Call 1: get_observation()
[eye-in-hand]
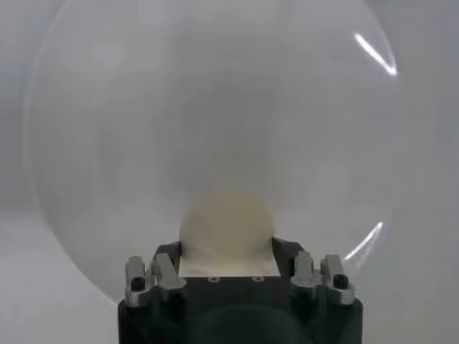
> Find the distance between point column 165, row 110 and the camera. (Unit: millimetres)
246 mm
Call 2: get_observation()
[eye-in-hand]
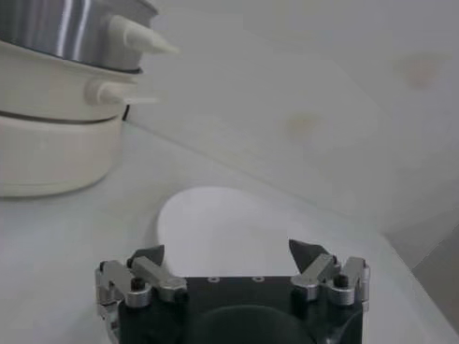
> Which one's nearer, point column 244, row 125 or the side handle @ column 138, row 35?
the side handle @ column 138, row 35
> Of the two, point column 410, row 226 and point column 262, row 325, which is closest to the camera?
point column 262, row 325
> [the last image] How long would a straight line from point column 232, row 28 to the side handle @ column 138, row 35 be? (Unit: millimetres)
370 mm
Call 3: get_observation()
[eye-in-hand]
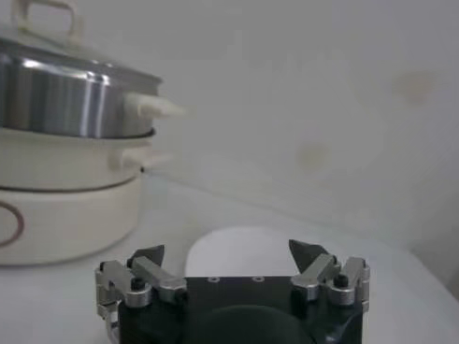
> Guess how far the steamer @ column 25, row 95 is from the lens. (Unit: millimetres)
256 mm
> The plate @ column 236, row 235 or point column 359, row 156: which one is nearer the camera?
the plate @ column 236, row 235
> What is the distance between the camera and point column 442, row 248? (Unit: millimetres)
656 mm
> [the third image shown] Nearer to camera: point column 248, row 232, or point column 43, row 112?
point column 43, row 112
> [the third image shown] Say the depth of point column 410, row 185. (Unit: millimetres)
640 mm
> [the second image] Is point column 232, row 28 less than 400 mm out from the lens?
no
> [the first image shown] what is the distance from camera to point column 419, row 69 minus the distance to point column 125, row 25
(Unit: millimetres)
88 mm
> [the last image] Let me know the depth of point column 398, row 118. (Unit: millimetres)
618 mm
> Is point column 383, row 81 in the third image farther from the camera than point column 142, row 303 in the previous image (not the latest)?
yes
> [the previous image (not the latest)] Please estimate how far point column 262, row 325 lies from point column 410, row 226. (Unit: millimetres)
647 mm
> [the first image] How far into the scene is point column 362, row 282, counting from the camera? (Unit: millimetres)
313 mm
